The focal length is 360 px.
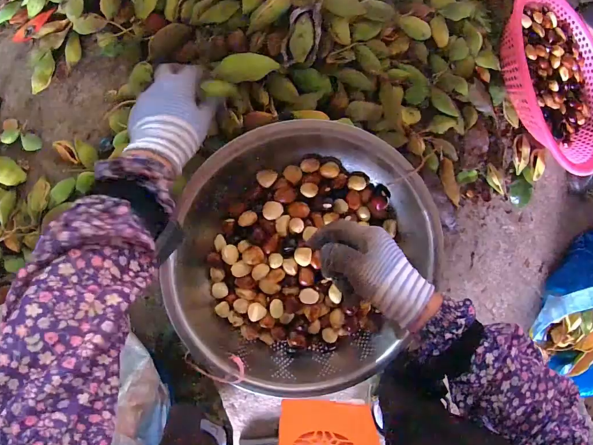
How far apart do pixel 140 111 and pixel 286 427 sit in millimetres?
328

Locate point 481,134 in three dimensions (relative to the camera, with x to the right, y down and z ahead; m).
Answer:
(0.305, -0.151, 0.510)

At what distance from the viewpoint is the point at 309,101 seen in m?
0.439

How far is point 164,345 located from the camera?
477 millimetres

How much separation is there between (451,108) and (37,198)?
627 millimetres

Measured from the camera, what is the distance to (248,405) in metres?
0.550

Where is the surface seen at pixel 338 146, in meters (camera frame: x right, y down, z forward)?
(0.055, -0.097, 0.445)

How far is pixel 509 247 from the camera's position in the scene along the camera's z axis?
1.883 feet

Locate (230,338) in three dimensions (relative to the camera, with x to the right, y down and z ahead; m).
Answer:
(-0.090, 0.161, 0.467)

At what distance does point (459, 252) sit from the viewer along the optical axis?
55.4 cm

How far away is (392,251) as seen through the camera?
1.103ft

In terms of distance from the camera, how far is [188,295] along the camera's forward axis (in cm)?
45.3

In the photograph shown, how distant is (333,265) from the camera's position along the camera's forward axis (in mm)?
354

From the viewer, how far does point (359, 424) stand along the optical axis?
0.267 meters
